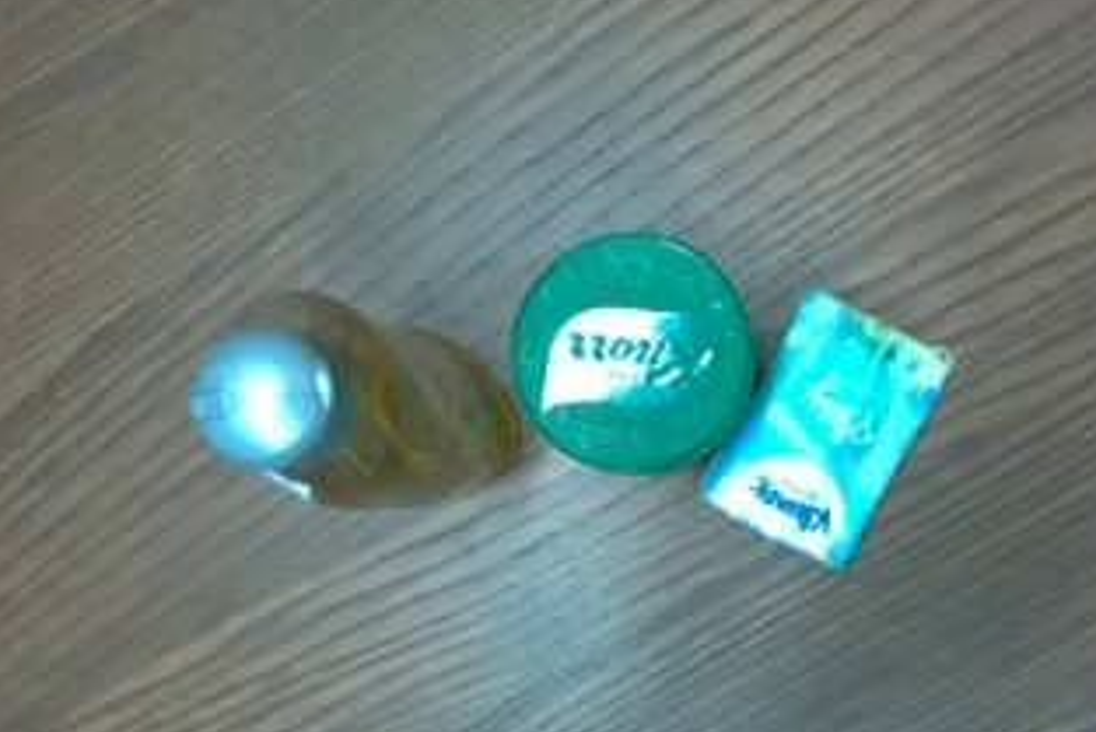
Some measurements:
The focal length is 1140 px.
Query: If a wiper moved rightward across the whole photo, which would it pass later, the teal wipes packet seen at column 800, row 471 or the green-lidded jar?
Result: The teal wipes packet
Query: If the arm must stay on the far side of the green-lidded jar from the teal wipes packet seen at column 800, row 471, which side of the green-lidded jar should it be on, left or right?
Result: Left
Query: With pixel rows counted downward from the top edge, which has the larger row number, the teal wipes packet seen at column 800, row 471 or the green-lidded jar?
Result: The teal wipes packet
